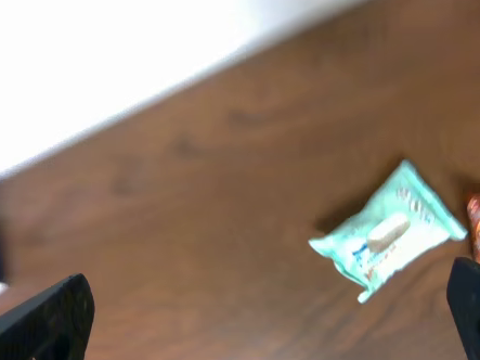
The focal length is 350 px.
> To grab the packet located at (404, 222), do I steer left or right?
Hmm, right.
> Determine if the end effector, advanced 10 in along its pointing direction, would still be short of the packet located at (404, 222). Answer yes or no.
No
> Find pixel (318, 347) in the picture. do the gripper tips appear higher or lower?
In the picture, the gripper tips appear higher than pixel (318, 347).
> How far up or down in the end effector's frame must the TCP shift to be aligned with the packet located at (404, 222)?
Move 4.3 in down.
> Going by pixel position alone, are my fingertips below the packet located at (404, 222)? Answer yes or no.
Yes.
